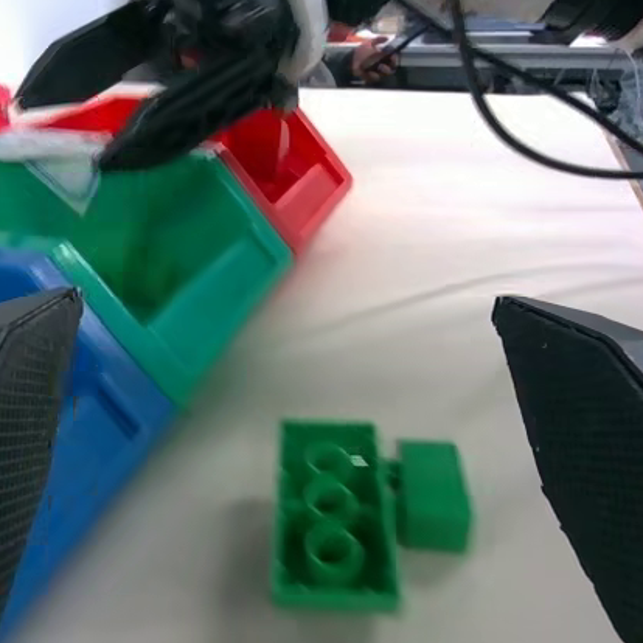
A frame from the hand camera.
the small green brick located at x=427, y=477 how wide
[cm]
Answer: 2.0 centimetres
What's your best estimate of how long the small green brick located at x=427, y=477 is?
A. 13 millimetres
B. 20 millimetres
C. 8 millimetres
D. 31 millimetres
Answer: D.
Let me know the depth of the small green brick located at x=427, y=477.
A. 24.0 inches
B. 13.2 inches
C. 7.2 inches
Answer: C.
